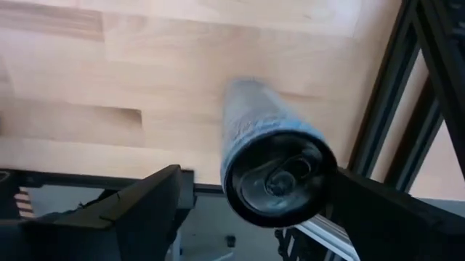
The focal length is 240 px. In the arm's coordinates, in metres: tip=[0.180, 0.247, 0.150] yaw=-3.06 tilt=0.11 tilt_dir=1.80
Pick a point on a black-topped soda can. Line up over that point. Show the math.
Black-topped soda can: at (280, 165)
Where the gripper would land: (256, 171)
Gap right in the image ≈ 0.010 m
Gap up in the image ≈ 0.006 m
Image right, in the arm's axes = (cos(yaw), sin(yaw)) = (cos(-3.06), sin(-3.06)) = (-0.997, -0.082)
Image up, in the arm's axes = (-sin(yaw), cos(yaw)) = (0.082, -0.997)
Move = gap right × image right + gap up × image up = 0.010 × (-0.997, -0.082) + 0.006 × (0.082, -0.997) = (-0.009, -0.007) m
Target = tip + move = (0.180, 0.247) + (-0.009, -0.007) = (0.171, 0.240) m
Length of the move = √((-0.009)² + (-0.007)²) = 0.011 m
Lined up already (within 0.02 m)? 0.011 < 0.02, so yes
